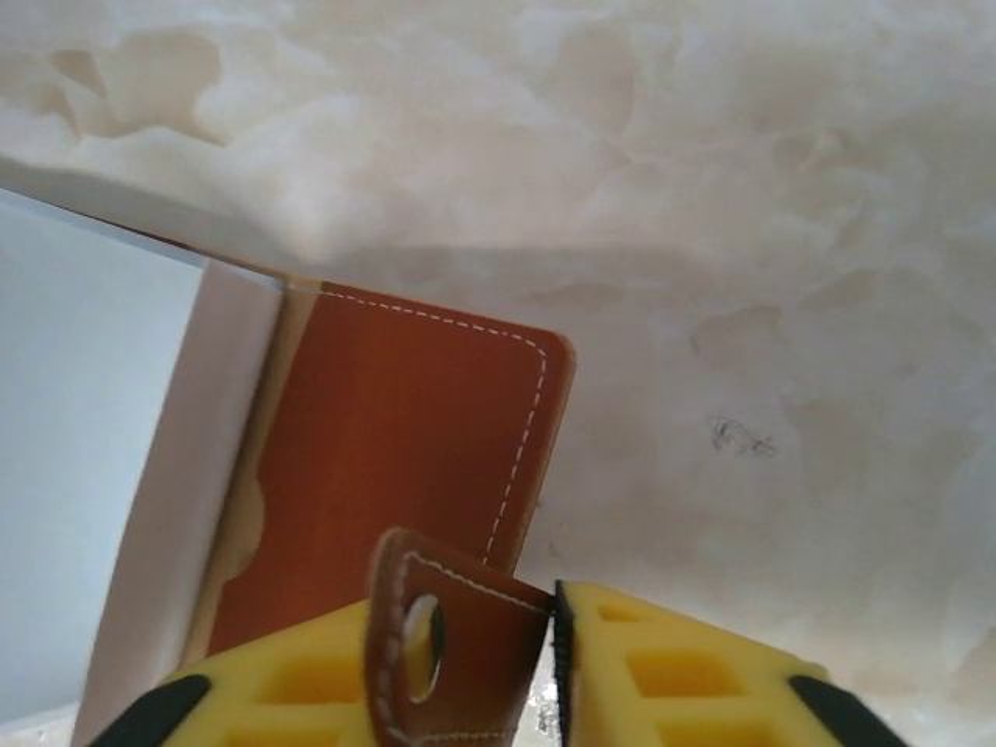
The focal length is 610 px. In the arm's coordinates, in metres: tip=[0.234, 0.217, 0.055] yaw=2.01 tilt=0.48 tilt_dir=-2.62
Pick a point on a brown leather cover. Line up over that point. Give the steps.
Brown leather cover: pixel (495, 618)
Where the gripper would land: (502, 611)
Offset right in the picture ≈ -0.001 m
Offset up in the picture ≈ 0.004 m
Picture right, in the arm's axes = (cos(yaw), sin(yaw)) = (cos(2.01), sin(2.01)) = (-0.425, 0.905)
Picture up, in the arm's axes = (-sin(yaw), cos(yaw)) = (-0.905, -0.425)
Move = offset right · picture right + offset up · picture up = -0.001 · (-0.425, 0.905) + 0.004 · (-0.905, -0.425) = (-0.003, -0.003) m
New position = tip + move = (0.234, 0.217) + (-0.003, -0.003) = (0.231, 0.214) m
Length of the move = √((-0.003)² + (-0.003)²) = 0.004 m
Already lined up (within 0.02 m)? 0.004 < 0.02, so yes
